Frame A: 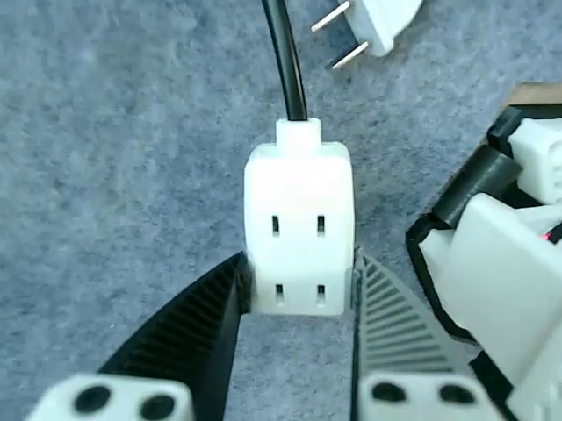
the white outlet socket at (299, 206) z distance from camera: 12.2 cm
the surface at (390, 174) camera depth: 16.2 cm
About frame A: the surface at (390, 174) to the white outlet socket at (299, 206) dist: 5.7 cm
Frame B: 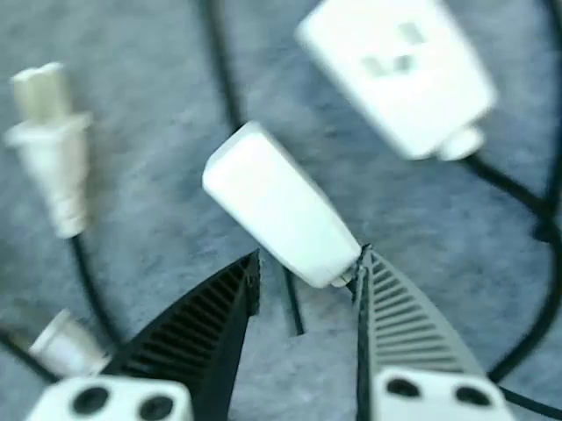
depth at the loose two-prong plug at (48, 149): 14.5 cm
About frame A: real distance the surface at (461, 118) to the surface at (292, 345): 12.6 cm
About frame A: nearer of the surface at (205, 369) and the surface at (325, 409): the surface at (205, 369)
